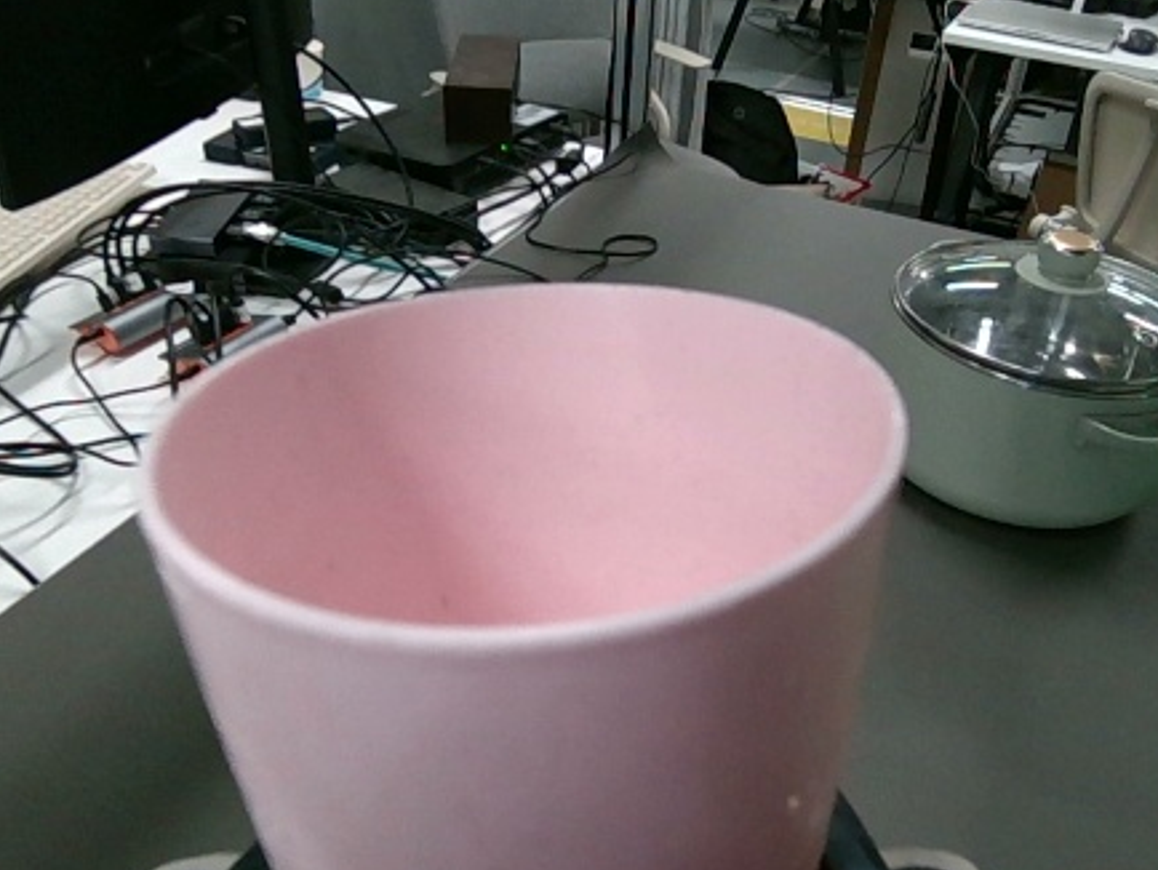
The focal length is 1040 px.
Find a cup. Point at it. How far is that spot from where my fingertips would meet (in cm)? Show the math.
Where the fingertips would meet: at (581, 835), depth: about 16.4 cm
Cup: at (532, 647), depth: about 7.2 cm
Ahead = object depth - fingertip depth = 7.2 - 16.4 = -9.2 cm
Right of the fingertips: about 0.2 cm
Down from the fingertips: about -4.8 cm
Total distance = sqrt(ahead^2 + right^2 + down^2) = sqrt((-9.2)^2 + 0.2^2 + (-4.8)^2) = 10.4 cm
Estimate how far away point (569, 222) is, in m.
1.175
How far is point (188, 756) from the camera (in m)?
0.574
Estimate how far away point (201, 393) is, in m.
0.106
